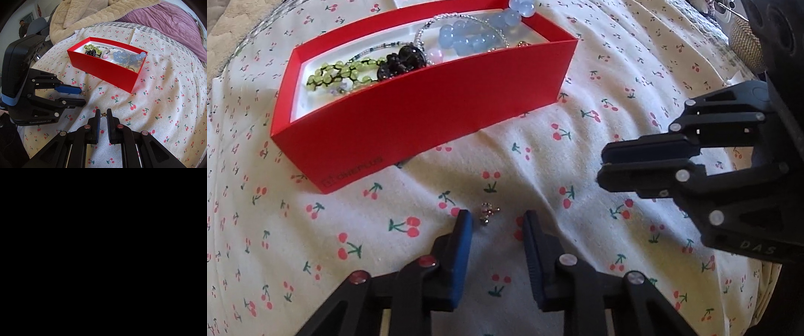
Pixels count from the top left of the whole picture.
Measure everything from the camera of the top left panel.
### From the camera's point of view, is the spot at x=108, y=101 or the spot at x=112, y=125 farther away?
spot at x=108, y=101

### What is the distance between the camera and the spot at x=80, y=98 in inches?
6.4

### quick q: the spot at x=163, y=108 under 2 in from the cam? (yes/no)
No.

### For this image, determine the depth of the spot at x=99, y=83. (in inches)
6.8

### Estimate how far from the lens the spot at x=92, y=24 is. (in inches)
15.2

